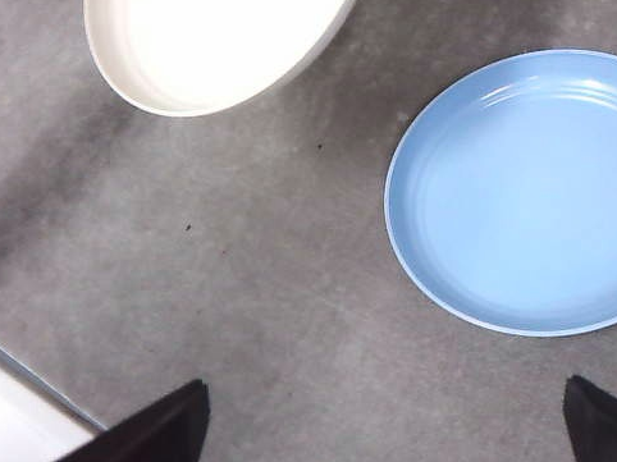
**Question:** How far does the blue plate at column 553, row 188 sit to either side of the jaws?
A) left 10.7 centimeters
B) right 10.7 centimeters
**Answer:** B

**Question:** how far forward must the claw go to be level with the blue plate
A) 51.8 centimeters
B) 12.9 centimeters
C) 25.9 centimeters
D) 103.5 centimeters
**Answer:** C

